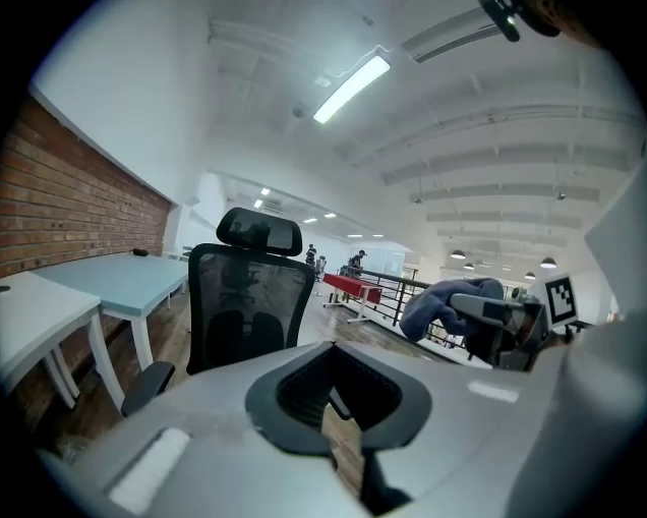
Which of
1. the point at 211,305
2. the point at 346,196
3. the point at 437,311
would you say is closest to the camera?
the point at 437,311

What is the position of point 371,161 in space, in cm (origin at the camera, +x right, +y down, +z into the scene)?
(104.7, -217.6, 301.7)

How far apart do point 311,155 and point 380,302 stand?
133.38 inches

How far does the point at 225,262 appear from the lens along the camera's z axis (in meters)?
0.565

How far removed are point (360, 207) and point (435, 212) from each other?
2.894 meters

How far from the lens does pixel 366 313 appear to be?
9.932 feet

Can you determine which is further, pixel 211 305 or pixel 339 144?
pixel 339 144

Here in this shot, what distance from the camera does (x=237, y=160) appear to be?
2185 millimetres

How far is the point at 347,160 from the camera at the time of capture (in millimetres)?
3197

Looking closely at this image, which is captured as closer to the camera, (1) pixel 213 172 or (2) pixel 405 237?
(1) pixel 213 172

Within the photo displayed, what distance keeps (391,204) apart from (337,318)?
11.256ft

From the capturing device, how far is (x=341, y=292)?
3786 millimetres

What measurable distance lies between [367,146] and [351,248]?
3.386 m

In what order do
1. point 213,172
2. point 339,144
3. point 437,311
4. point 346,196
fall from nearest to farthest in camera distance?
point 437,311, point 213,172, point 339,144, point 346,196

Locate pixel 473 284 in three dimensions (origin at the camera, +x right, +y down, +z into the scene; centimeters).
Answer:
(22.4, 3.6, 17.2)

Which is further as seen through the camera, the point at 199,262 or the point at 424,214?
the point at 424,214

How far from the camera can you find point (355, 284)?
8.858 feet

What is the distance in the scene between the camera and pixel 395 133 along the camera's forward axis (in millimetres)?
2095

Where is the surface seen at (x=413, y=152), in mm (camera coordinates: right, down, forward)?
(1803, -2205, 2516)

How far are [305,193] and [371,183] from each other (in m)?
1.905

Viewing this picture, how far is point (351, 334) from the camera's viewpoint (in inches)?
88.39

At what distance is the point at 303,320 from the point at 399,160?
3847 millimetres

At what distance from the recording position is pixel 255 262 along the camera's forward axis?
62.6 cm
